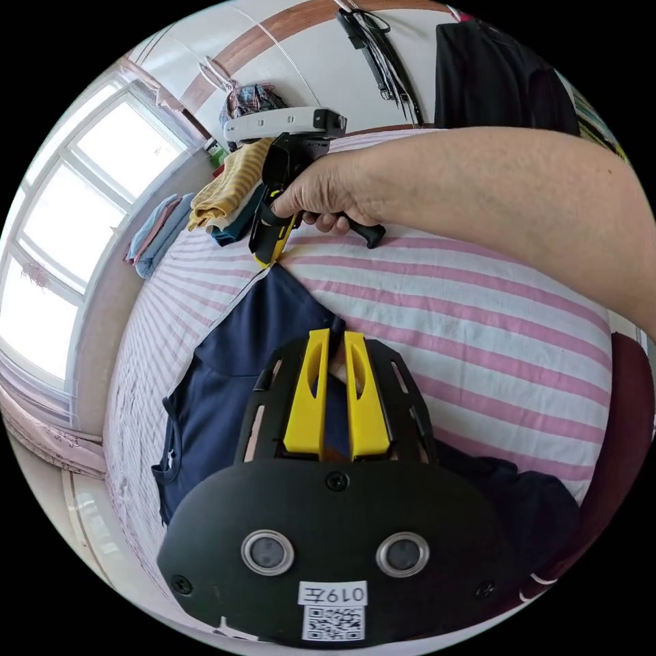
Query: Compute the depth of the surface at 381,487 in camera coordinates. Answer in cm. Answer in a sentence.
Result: The camera is 4.4 cm from the surface at 381,487.
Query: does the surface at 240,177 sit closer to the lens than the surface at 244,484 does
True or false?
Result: false
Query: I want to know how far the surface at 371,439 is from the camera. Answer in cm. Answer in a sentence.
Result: Its depth is about 6.4 cm.
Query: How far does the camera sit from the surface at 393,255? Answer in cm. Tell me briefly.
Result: 21.5 cm.
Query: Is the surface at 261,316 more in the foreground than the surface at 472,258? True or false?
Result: false
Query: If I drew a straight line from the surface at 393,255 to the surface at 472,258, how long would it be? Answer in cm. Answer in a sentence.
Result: I'd say 9.4 cm.
